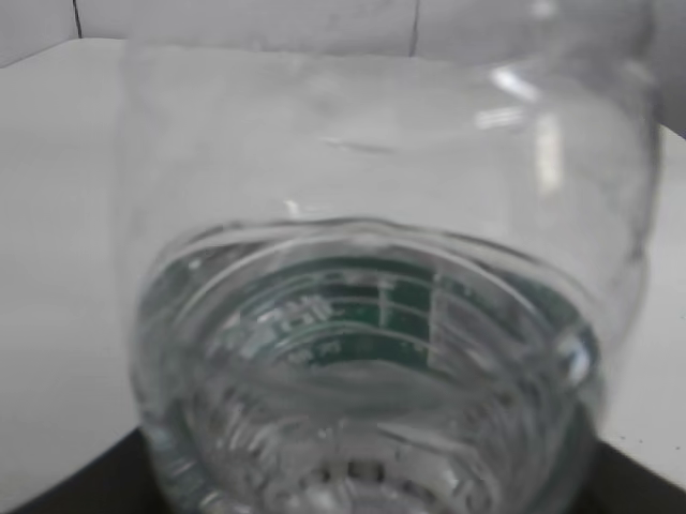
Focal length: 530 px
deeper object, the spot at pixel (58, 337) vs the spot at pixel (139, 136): The spot at pixel (139, 136).
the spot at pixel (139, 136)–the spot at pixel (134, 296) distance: 18.3 centimetres.
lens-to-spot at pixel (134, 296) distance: 21.5 centimetres.
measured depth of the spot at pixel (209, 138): 36.9 centimetres.
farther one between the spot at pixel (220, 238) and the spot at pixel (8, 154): The spot at pixel (8, 154).
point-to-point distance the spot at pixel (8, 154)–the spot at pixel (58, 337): 18.2 centimetres.
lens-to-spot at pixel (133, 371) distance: 17.2 centimetres.
